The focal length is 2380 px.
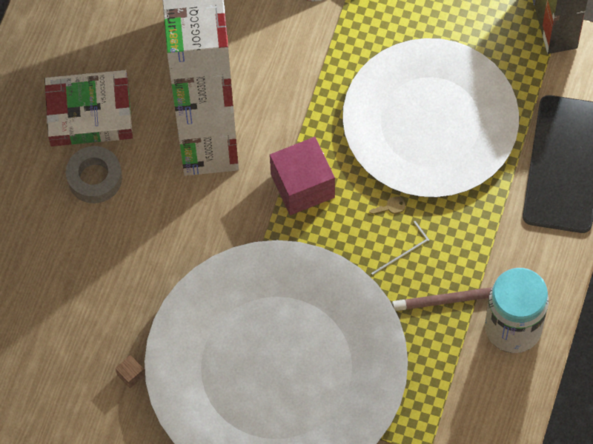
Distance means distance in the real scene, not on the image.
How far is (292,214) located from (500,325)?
0.268 m

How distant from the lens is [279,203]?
8.315 ft

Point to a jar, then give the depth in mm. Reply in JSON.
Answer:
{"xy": [517, 310], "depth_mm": 2378}

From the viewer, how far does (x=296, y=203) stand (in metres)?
2.508

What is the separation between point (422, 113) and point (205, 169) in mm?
242

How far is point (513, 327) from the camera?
2394mm

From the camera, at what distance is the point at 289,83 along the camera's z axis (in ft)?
8.511

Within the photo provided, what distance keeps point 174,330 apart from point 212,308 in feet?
0.155

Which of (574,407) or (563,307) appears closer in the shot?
(563,307)

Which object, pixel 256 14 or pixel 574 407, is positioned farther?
pixel 574 407

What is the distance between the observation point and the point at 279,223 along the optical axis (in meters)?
2.525

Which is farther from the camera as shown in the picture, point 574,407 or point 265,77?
point 574,407

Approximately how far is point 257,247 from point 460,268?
21.5 centimetres

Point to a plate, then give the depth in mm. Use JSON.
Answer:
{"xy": [431, 117], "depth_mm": 2568}

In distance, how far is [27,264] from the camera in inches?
98.98

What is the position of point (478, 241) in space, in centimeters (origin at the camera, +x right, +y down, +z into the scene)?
(19.2, 2.1, 251.4)

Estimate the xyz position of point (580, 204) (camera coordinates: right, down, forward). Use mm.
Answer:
(301, -18, 2524)

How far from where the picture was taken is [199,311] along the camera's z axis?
8.123ft

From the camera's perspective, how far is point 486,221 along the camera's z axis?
8.278 ft
